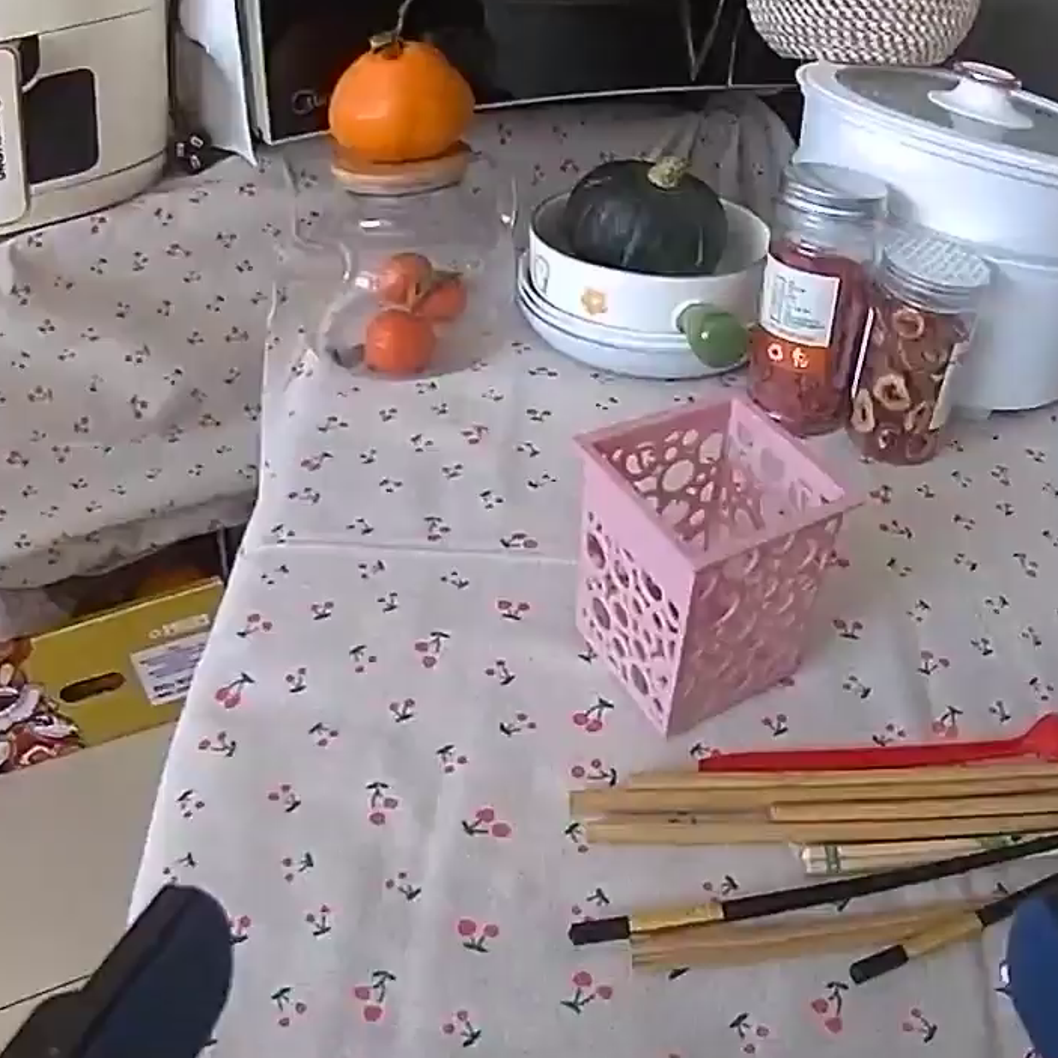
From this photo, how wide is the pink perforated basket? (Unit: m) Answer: about 0.095 m
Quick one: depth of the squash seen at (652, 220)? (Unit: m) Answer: about 0.492 m
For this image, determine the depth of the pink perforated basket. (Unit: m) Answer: about 0.319 m
